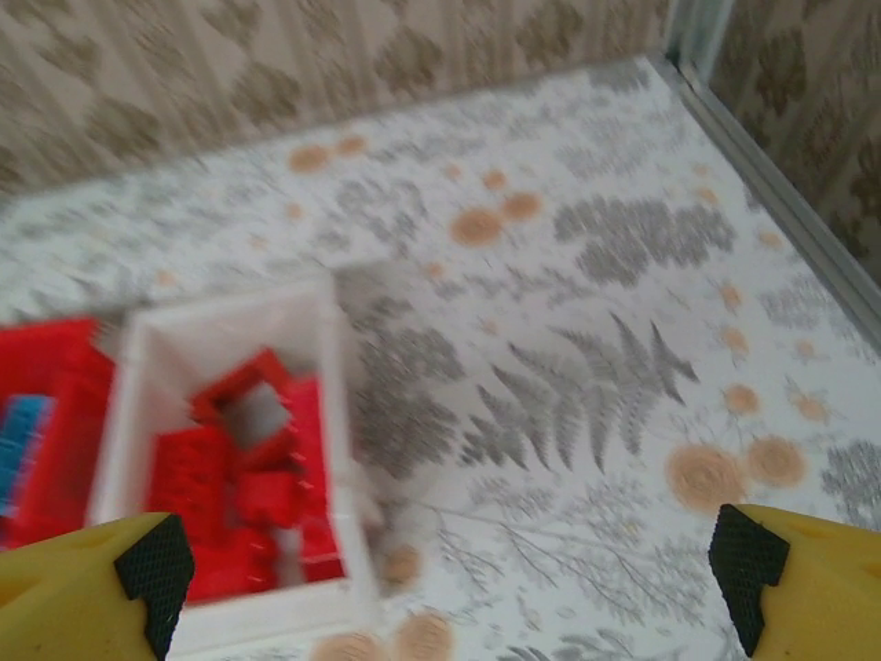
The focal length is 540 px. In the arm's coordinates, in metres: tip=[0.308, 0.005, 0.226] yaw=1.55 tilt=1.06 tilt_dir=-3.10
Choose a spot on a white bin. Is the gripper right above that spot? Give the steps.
White bin: at (185, 344)
Spot straight below the gripper: (500, 645)
Gap right in the picture ≈ -0.176 m
Gap up in the picture ≈ 0.157 m
Picture right, in the arm's axes = (cos(yaw), sin(yaw)) = (cos(1.55), sin(1.55)) = (0.021, 1.000)
Picture up, in the arm's axes = (-sin(yaw), cos(yaw)) = (-1.000, 0.021)
Move = gap right × picture right + gap up × picture up = -0.176 × (0.021, 1.000) + 0.157 × (-1.000, 0.021) = (-0.161, -0.173) m
Goal = tip + move = (0.308, 0.005) + (-0.161, -0.173) = (0.147, -0.168) m
Distance to move = √((-0.161)² + (-0.173)²) = 0.236 m
Lined up (within 0.02 m)? 0.236 ≥ 0.02, so no
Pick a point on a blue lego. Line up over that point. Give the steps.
Blue lego: at (25, 409)
Spot straight below the gripper: (500, 645)
Gap right in the picture ≈ -0.294 m
Gap up in the picture ≈ 0.136 m
Picture right, in the arm's axes = (cos(yaw), sin(yaw)) = (cos(1.55), sin(1.55)) = (0.021, 1.000)
Picture up, in the arm's axes = (-sin(yaw), cos(yaw)) = (-1.000, 0.021)
Move = gap right × picture right + gap up × picture up = -0.294 × (0.021, 1.000) + 0.136 × (-1.000, 0.021) = (-0.142, -0.291) m
Goal = tip + move = (0.308, 0.005) + (-0.142, -0.291) = (0.166, -0.286) m
Distance to move = √((-0.142)² + (-0.291)²) = 0.324 m
Lined up before the move (within 0.02 m)? 0.324 ≥ 0.02, so no
